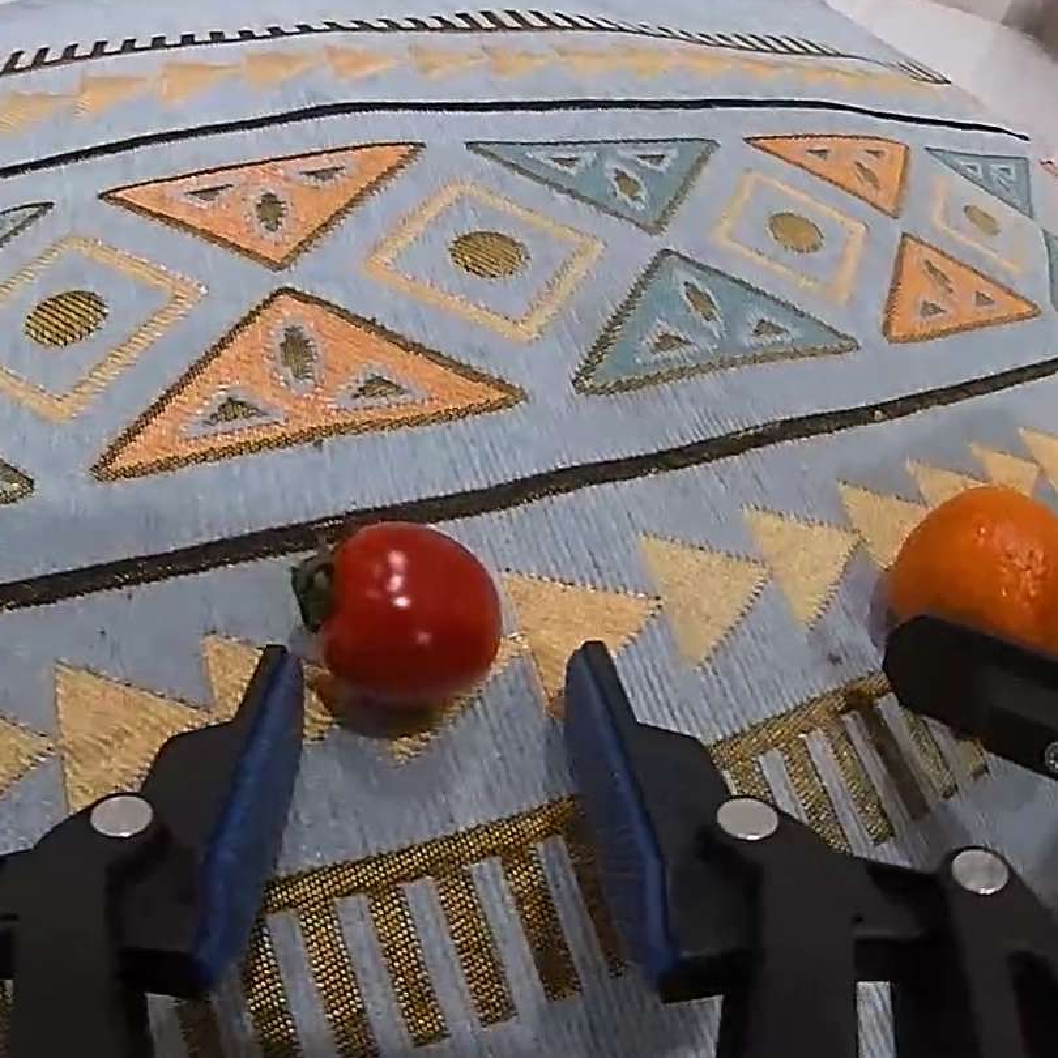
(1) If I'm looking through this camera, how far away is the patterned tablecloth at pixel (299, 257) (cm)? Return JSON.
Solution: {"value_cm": 18.2}
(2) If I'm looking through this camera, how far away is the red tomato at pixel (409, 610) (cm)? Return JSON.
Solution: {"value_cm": 11.3}
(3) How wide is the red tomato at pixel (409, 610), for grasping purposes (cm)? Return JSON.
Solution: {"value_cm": 2.9}
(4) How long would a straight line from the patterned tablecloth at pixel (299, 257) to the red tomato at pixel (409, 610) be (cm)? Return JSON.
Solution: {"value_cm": 10.1}
